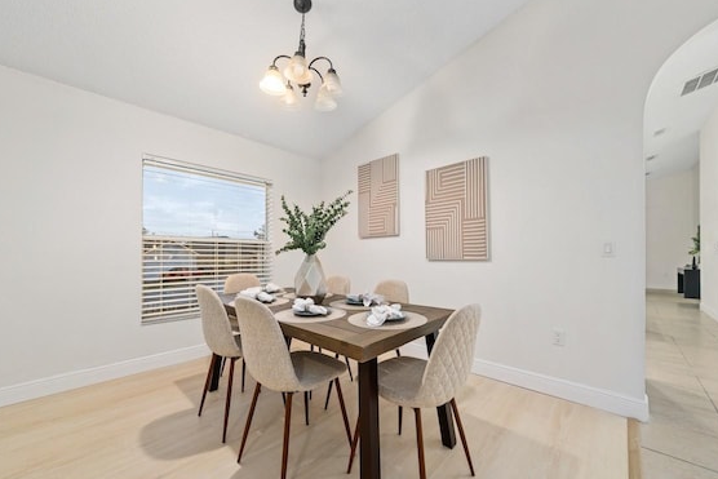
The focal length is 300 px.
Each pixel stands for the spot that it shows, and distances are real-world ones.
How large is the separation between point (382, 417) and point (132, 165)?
297 centimetres

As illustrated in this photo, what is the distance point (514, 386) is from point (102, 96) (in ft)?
13.8

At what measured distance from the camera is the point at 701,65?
3.15 meters

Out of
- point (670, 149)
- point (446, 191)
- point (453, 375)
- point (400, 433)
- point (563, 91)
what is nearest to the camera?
point (453, 375)

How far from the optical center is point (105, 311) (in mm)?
2571

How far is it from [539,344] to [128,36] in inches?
149

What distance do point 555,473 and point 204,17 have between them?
11.3 ft

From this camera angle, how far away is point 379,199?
3.49 meters

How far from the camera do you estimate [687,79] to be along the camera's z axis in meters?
3.41

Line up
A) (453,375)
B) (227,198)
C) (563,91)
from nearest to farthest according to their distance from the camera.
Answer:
1. (453,375)
2. (563,91)
3. (227,198)

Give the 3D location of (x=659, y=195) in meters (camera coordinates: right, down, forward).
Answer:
(7.62, -1.10, 7.56)

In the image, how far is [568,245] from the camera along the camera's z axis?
220 centimetres

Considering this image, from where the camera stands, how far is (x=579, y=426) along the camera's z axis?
1810 mm

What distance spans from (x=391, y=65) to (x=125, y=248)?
293cm

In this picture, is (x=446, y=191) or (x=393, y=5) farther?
(x=446, y=191)

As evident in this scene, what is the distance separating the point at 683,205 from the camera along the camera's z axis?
7.27m

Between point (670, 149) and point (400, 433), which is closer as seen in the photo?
point (400, 433)

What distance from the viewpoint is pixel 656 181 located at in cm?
770

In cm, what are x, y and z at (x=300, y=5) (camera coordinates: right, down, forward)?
(-40, -160, 212)

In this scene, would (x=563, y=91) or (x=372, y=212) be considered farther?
(x=372, y=212)

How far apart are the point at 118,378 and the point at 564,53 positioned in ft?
14.5

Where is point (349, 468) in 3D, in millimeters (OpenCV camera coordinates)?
(-46, 1140, 1464)

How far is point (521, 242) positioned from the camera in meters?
2.44
